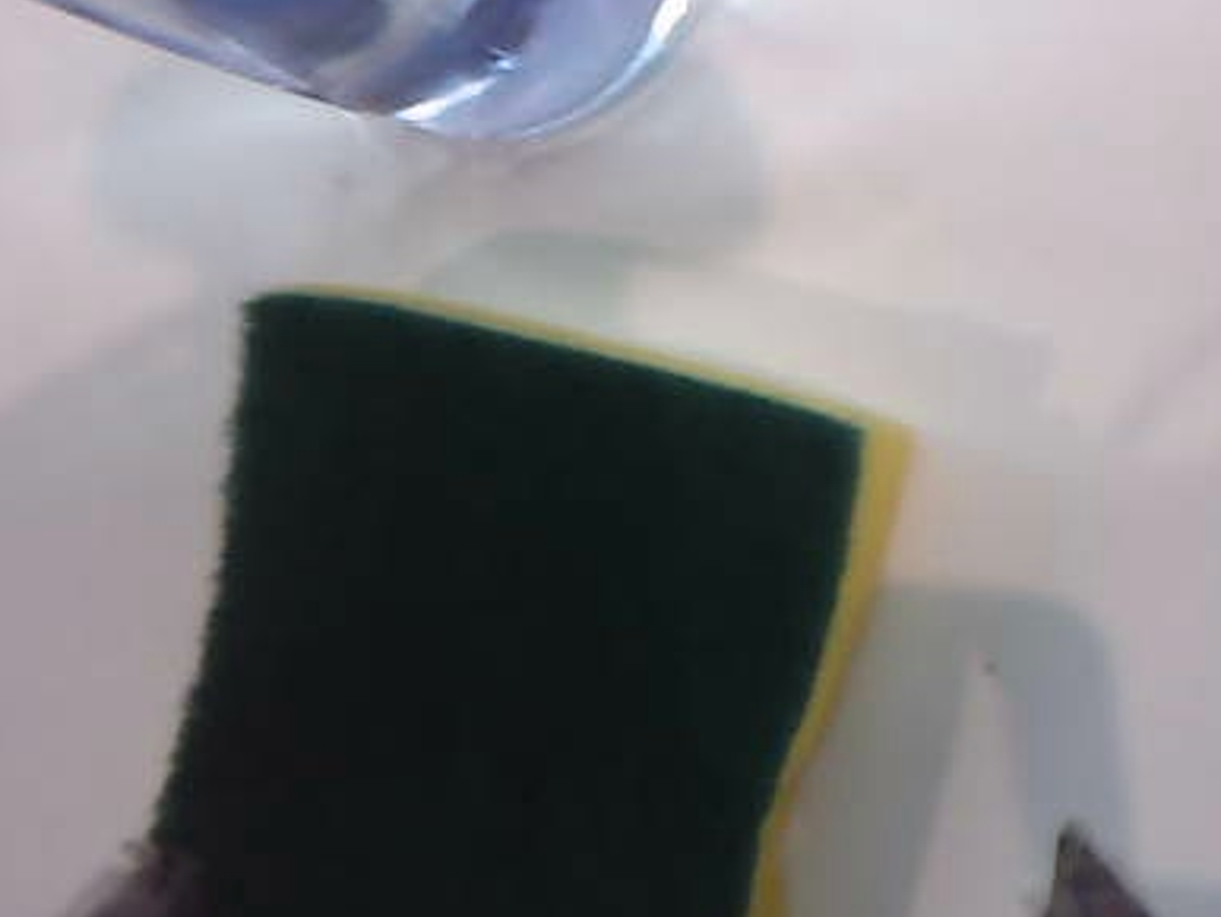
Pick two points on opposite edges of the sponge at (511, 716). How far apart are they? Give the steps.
Actual size ≈ 6.6 cm
Opposite edges: (202, 658), (799, 770)
Apparent size = √((799 − 202)² + (770 − 658)²) = 607 px
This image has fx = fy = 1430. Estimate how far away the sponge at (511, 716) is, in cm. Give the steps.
Distance = focal length × actual size / apparent size = 1430 × 6.6 / 607 = 15.5 cm
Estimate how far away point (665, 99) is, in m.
0.177
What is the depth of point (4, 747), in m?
0.195
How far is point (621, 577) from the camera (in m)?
0.147
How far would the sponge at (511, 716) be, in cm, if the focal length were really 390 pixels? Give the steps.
Distance = focal length × actual size / apparent size = 390 × 6.6 / 607 = 4.2 cm
